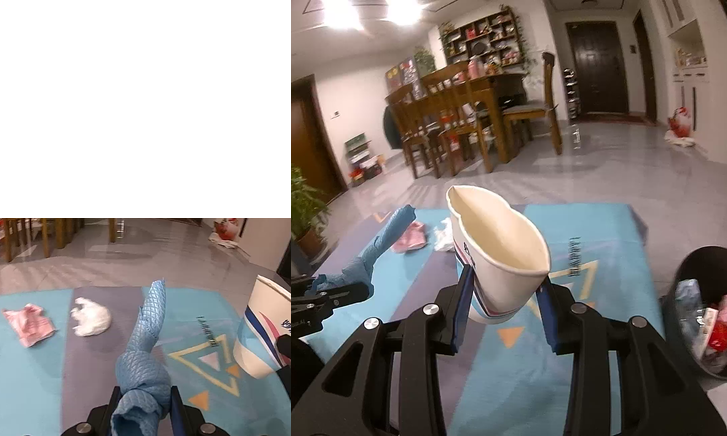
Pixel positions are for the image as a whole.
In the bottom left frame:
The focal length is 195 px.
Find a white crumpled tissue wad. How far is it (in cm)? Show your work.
Position in the image: (91, 321)
Edges: (72, 318), (110, 313)
Span in the image = sqrt((110 - 72)**2 + (318 - 313)**2) = 38 px
True span ~ 6.7 cm
Depth = focal length * true span / span in the image = 195 * 6.7 / 38 = 34.4 cm
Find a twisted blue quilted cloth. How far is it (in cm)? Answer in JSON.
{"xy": [144, 368], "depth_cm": 10.7}
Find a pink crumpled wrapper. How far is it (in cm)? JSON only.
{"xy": [31, 324], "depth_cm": 26.4}
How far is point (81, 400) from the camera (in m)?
0.254
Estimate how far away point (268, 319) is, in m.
0.146
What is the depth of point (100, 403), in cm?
25.6
